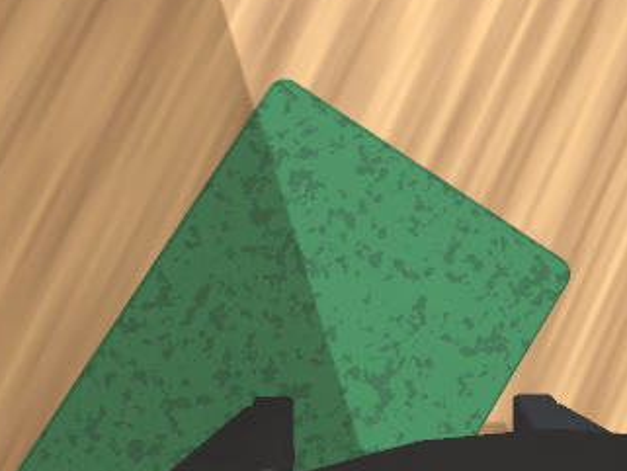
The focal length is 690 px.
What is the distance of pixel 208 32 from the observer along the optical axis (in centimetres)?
16.8

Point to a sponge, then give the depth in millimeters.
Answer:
(278,311), 136 millimeters

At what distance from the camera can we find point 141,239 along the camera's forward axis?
169 mm

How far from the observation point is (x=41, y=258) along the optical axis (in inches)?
6.60

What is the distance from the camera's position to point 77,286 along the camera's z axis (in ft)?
0.55

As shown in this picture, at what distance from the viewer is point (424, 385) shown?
139 millimetres

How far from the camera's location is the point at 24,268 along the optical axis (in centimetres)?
16.7

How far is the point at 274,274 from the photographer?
0.444ft

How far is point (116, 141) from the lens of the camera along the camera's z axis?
6.60 inches
